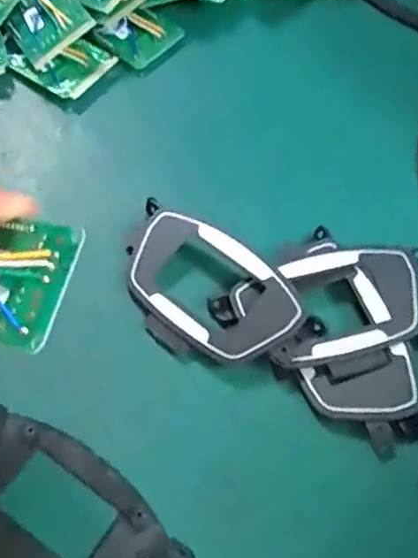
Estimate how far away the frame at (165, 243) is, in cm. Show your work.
Edge pixels: (137, 237), (288, 337)
Real size: about 9.9 cm
Size in pixels = sqrt((288 - 137)^2 + (337 - 237)^2) = 181 px
Focal length: about 660 px
Depth = focal length * real size / size in pixels = 660 * 9.9 / 181 = 36.1 cm
